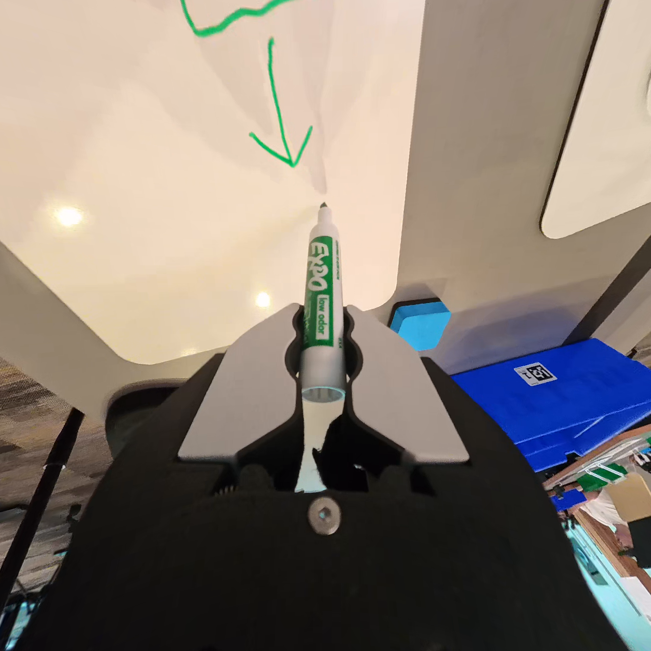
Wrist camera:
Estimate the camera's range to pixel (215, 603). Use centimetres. It's 4.0 centimetres away.
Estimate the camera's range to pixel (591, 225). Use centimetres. It's 24.6 centimetres away.
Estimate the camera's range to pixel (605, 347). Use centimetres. It's 38.3 centimetres away.
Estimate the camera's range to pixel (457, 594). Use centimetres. It's 4.1 centimetres away.
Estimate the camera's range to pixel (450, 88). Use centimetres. It's 14.8 centimetres away.
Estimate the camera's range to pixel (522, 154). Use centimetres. It's 18.4 centimetres away.
